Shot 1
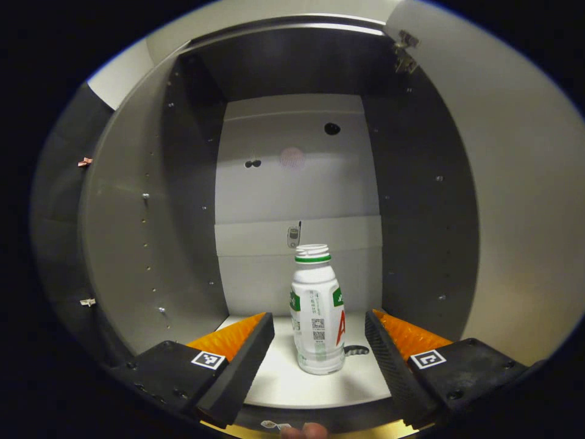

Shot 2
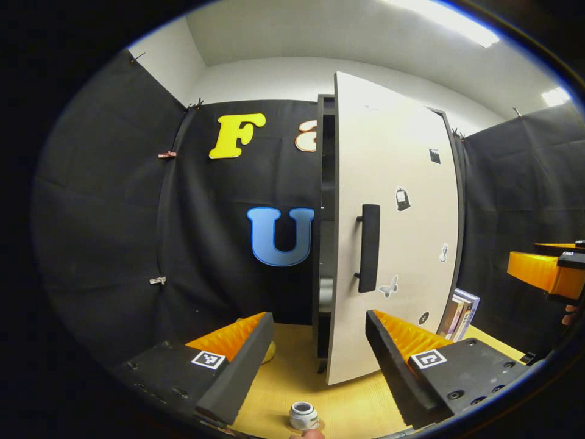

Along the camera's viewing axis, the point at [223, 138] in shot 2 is 96.9 centimeters out.
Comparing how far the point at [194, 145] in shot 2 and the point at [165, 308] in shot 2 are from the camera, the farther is the point at [194, 145] in shot 2.
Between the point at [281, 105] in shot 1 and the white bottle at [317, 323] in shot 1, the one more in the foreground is the white bottle at [317, 323] in shot 1.
